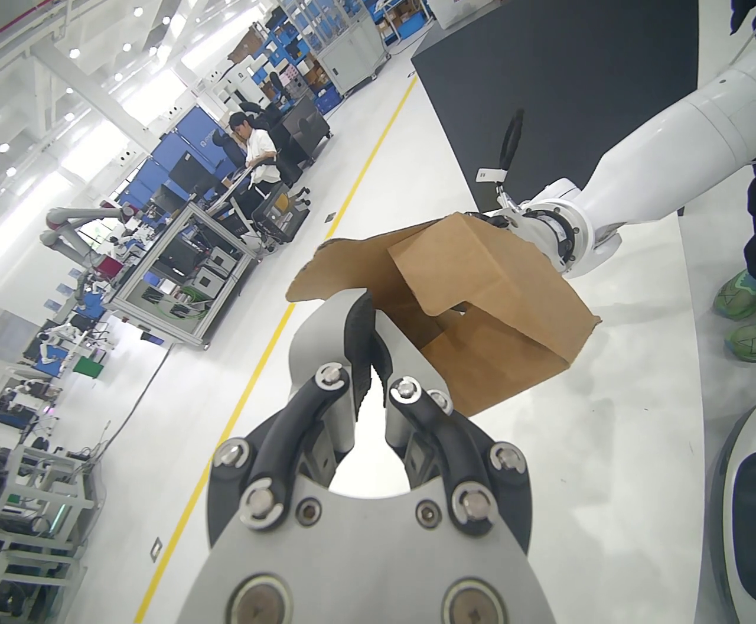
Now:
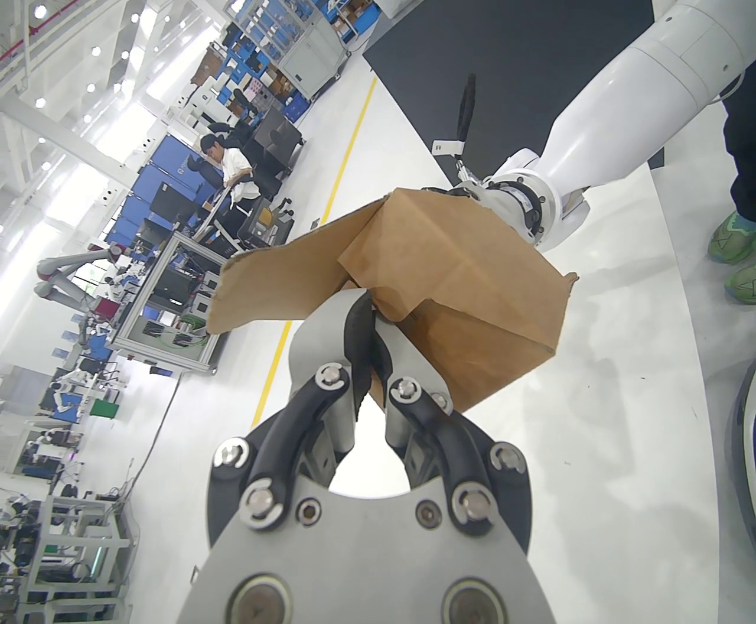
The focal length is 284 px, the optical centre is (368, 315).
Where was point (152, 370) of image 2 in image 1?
[144, 336]
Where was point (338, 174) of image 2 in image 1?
[361, 172]
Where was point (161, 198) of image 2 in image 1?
[182, 167]
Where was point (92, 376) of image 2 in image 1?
[81, 332]
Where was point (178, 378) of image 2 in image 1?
[168, 348]
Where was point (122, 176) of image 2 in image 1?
[143, 139]
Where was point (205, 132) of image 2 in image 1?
[236, 109]
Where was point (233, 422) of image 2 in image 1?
[218, 400]
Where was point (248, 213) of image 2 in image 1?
[265, 195]
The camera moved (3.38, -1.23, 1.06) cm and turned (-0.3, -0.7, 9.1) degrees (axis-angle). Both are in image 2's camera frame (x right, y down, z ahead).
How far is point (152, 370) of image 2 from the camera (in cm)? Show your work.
In image 1: (144, 336)
Lens distortion: too large to triangulate
Estimated depth ≈ 376.9 cm
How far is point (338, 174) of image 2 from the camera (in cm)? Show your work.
In image 1: (361, 172)
Lens distortion: small
Corrected for the turn = (361, 172) rotated by (0.3, 0.7, -9.1) degrees = (342, 173)
Parallax in x = 342 - 338 = 4 px, too small to triangulate
Estimated depth ≈ 290.1 cm
